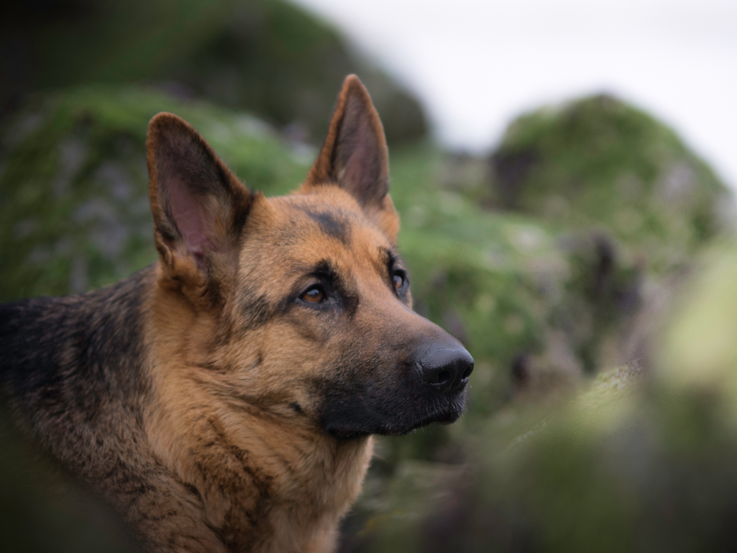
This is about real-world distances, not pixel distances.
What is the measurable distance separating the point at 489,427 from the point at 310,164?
4579mm

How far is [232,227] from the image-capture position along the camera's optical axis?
408 centimetres

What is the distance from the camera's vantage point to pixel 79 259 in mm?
7002

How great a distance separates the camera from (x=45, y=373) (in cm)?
390

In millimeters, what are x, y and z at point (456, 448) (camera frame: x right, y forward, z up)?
(843, 5927, -1650)

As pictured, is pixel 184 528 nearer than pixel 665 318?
No

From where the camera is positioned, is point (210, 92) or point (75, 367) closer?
point (75, 367)

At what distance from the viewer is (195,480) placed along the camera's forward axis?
3.63 m

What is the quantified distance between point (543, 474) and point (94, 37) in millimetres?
17718

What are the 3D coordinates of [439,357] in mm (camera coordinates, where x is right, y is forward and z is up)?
(398, 3456, -451)

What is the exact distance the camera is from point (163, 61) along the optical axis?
1495 centimetres

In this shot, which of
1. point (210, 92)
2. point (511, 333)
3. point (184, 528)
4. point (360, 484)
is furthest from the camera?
point (210, 92)

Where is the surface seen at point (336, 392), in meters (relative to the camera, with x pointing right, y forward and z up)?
(-0.19, 3.71, -0.69)

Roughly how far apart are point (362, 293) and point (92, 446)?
1816 millimetres

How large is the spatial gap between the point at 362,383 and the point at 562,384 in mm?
3528

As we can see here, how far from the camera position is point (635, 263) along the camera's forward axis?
8143mm

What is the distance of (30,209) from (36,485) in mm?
5161

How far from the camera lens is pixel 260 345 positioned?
384 centimetres

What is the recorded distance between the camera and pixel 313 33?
1659cm

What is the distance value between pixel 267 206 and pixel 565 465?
2974 millimetres

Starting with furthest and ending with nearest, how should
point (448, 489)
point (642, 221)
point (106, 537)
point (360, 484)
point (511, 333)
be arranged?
point (642, 221)
point (511, 333)
point (360, 484)
point (448, 489)
point (106, 537)

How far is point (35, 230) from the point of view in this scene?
24.3 feet

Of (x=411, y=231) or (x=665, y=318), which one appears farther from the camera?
(x=411, y=231)
